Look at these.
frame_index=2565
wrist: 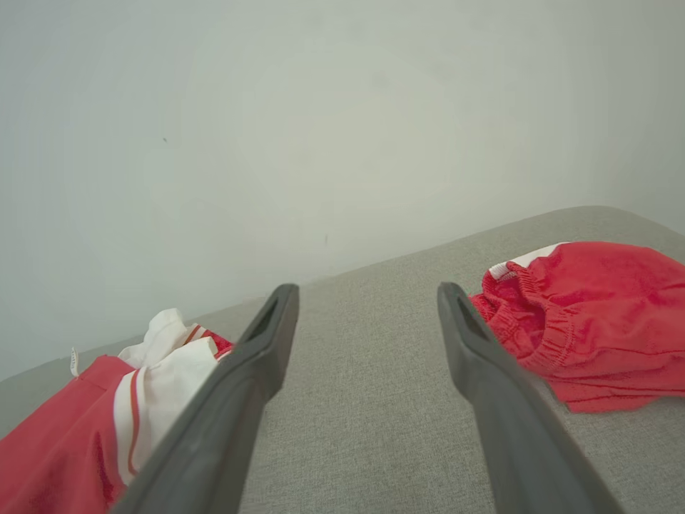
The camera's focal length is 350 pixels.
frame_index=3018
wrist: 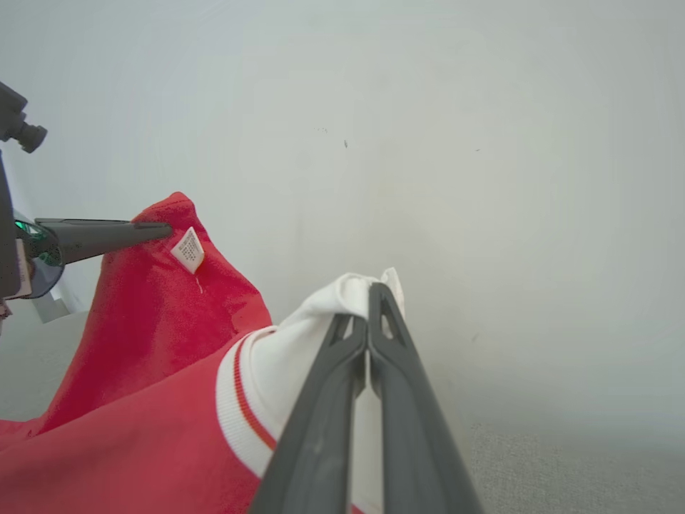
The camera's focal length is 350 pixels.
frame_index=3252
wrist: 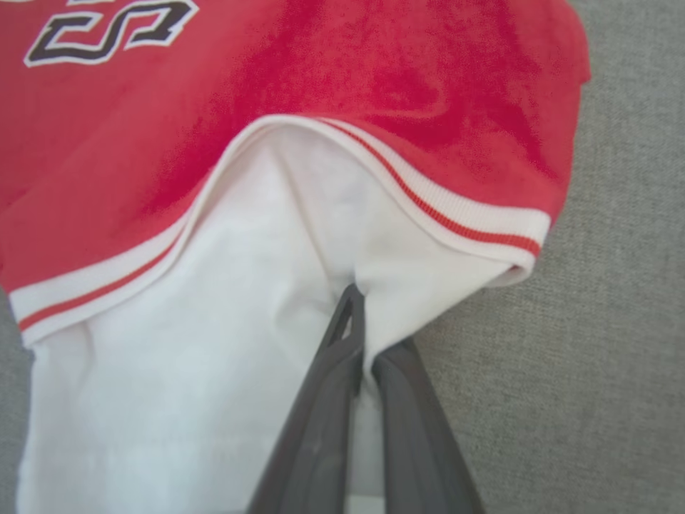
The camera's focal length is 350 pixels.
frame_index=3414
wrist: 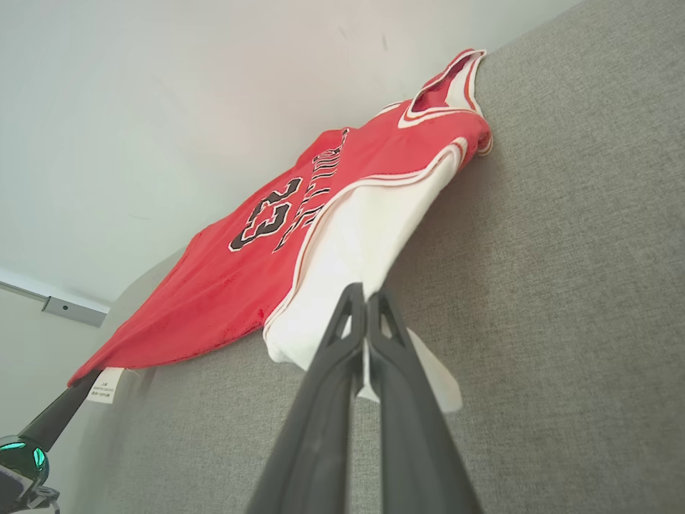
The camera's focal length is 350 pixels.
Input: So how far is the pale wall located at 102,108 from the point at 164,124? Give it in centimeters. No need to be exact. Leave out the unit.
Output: 8
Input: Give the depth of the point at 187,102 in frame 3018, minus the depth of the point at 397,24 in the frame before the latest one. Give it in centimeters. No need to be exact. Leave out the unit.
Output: 42
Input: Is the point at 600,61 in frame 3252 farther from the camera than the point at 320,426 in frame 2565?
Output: No
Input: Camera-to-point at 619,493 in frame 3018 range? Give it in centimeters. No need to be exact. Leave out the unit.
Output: 26
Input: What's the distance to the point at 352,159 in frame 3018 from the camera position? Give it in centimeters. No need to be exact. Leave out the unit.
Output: 44
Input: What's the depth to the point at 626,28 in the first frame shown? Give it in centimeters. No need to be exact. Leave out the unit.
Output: 49
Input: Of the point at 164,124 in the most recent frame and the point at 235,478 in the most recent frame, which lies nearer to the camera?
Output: point at 235,478 in the most recent frame
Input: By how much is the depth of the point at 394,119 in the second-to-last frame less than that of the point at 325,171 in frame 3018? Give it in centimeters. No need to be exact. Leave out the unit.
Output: 36
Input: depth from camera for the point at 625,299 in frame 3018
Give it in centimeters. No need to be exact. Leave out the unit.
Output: 34
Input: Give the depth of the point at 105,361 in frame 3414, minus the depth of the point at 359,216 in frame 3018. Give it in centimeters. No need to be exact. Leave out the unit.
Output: -11
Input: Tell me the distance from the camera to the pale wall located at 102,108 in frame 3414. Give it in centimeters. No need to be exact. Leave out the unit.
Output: 51
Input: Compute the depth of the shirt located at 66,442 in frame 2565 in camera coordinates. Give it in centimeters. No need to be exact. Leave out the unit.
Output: 23
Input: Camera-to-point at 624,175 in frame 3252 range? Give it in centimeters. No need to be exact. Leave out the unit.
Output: 10
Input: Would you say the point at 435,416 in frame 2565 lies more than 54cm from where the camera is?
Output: No
